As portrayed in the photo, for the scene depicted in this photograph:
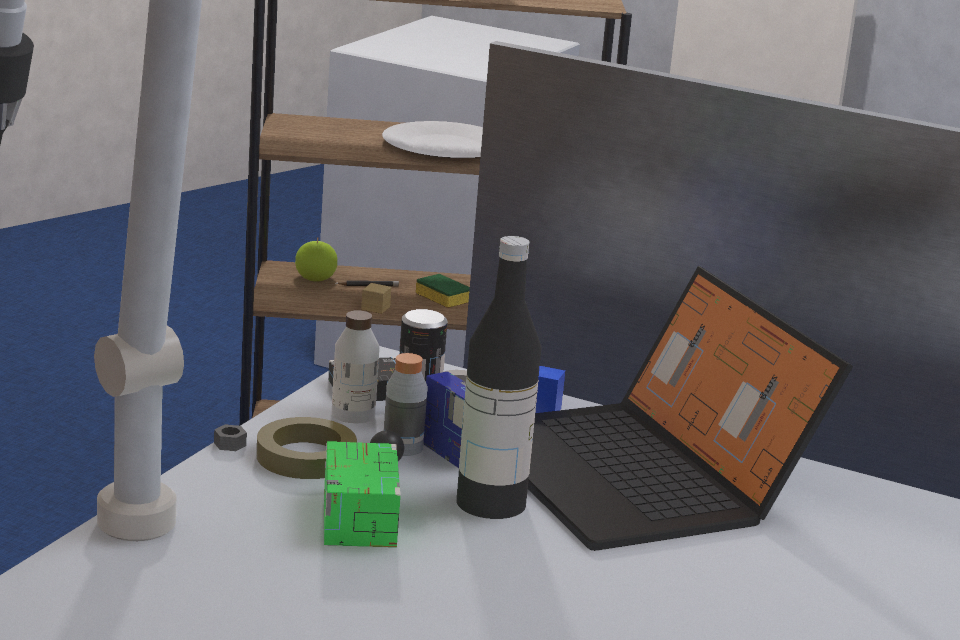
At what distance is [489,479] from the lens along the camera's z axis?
200.3cm

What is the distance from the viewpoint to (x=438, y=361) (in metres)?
2.19

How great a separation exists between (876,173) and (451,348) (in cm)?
217.2

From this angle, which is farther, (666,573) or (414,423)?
(414,423)

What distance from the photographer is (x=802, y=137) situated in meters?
2.44

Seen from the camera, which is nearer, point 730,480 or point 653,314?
point 730,480

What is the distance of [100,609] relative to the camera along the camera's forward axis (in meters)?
1.78

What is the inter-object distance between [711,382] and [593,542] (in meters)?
0.31

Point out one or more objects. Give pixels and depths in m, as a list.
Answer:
- box (361,494): 1.917 m

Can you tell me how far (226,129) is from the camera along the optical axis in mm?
5934

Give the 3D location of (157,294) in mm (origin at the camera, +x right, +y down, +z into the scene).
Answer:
(-311, -25, 1824)

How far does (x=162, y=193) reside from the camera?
1.77m

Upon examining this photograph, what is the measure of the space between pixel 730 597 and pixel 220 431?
0.61 meters

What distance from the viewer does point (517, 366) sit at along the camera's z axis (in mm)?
1958

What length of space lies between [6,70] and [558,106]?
848 millimetres

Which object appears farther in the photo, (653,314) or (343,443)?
(653,314)

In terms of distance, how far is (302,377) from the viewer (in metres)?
4.61

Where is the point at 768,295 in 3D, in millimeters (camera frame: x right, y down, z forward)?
(385, -33, 2527)
